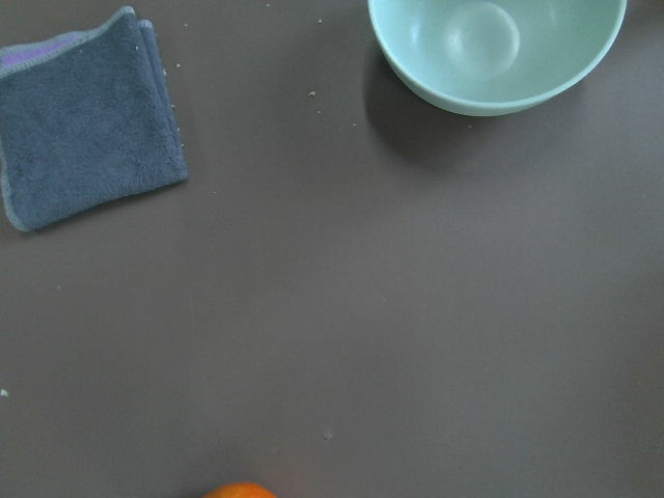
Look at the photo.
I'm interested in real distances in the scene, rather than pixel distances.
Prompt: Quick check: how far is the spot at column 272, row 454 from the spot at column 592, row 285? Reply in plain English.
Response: approx 0.219 m

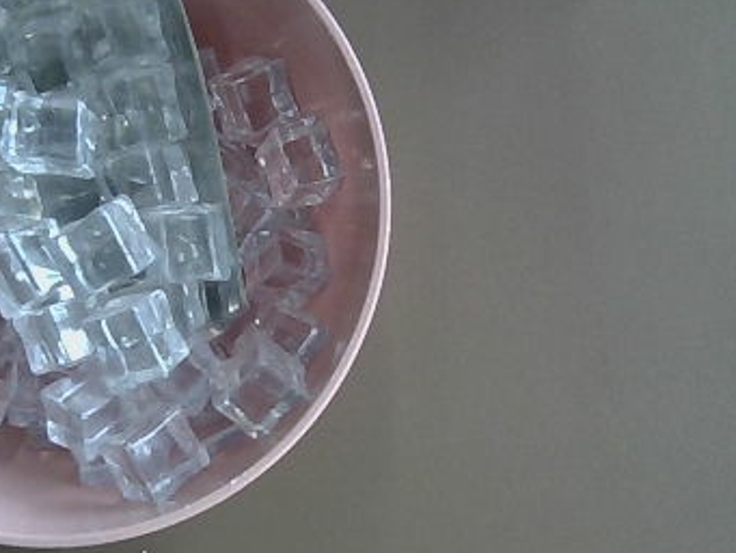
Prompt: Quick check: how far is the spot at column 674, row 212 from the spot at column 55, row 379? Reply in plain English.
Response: approx 0.241 m

